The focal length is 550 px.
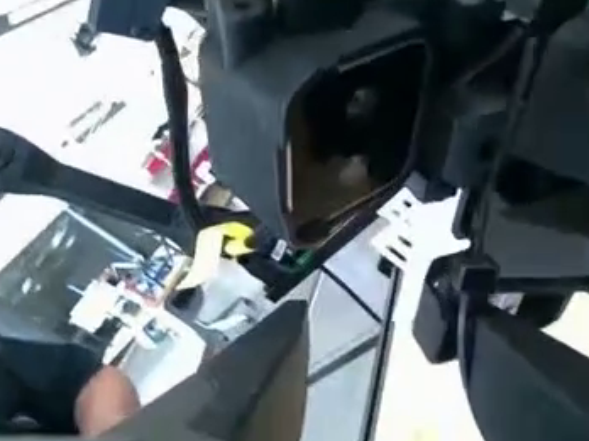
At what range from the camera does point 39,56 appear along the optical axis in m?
3.200

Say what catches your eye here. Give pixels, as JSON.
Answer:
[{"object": "thin black strand", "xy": [354, 294]}]

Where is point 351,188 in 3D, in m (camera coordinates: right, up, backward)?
(0.013, 0.007, -0.123)

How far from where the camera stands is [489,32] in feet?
0.362

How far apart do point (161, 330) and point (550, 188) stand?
3611 millimetres

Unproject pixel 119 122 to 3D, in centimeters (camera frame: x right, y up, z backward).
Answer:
(-105.3, 59.5, -344.8)

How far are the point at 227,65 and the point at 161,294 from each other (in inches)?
140.34

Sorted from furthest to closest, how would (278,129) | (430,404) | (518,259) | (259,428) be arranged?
(430,404)
(518,259)
(278,129)
(259,428)

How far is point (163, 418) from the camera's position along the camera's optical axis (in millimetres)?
62

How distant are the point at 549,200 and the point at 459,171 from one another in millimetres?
22

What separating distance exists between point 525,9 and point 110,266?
3.609 meters

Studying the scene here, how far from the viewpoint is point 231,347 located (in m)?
0.082

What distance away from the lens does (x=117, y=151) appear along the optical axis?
11.247 ft

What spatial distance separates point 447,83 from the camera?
12.0 centimetres

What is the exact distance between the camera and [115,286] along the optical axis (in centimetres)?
348.7

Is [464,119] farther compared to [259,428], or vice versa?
[464,119]

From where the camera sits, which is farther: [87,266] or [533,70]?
[87,266]

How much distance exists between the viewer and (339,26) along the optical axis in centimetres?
11.3
